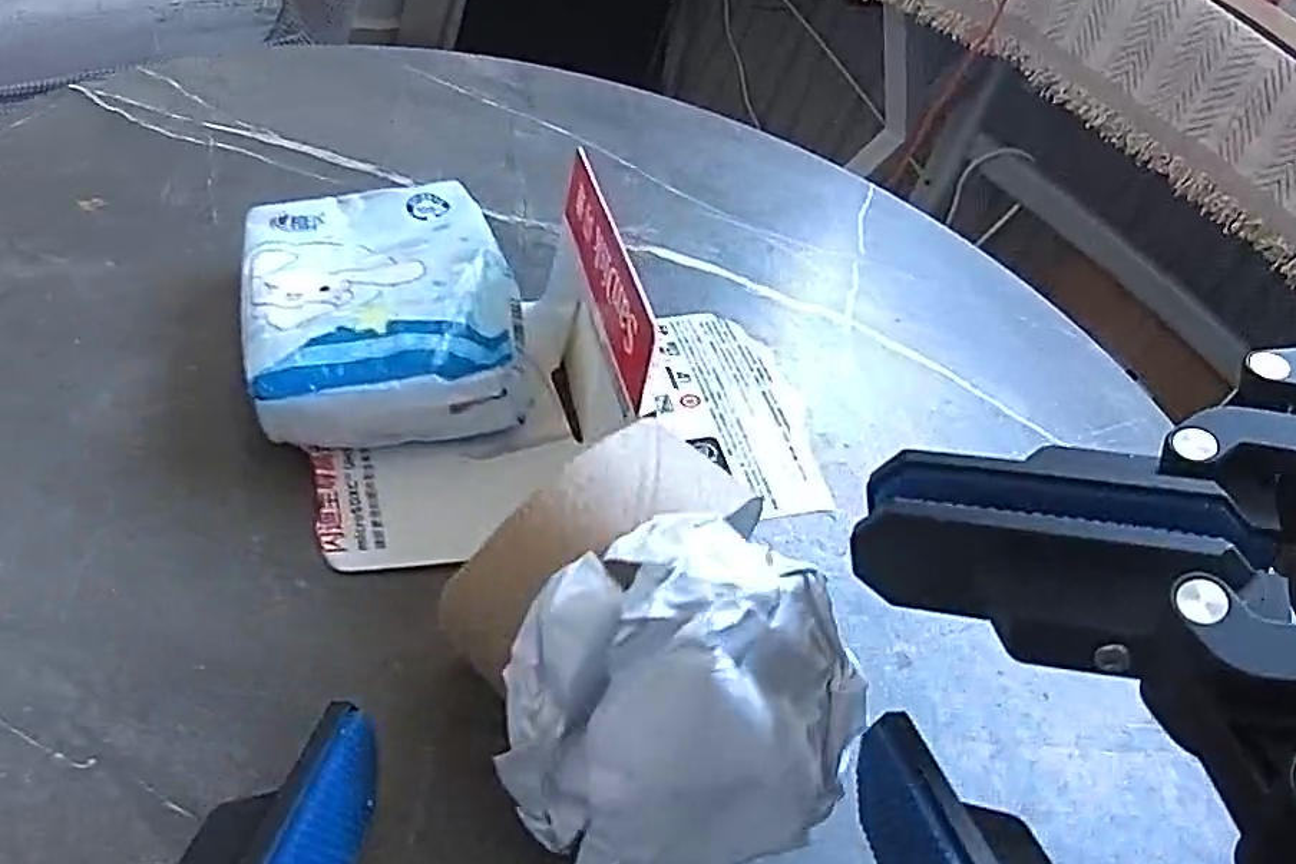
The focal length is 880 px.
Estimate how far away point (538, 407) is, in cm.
19.1
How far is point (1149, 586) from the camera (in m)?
0.095
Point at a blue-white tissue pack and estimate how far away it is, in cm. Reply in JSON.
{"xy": [376, 305], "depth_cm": 16.8}
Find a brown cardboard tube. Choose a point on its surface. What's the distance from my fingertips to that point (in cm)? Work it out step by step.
Where the fingertips would meet: at (609, 724), depth ≈ 13.1 cm
Brown cardboard tube: at (631, 480), depth ≈ 12.9 cm
Ahead = object depth − fingertip depth = 12.9 − 13.1 = -0.2 cm
Right of the fingertips ≈ 0.3 cm
Down from the fingertips ≈ -3.7 cm
Straight-line distance = √(ahead² + right² + down²) = √((-0.2)² + 0.3² + (-3.7)²) = 3.7 cm
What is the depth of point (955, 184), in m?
1.112
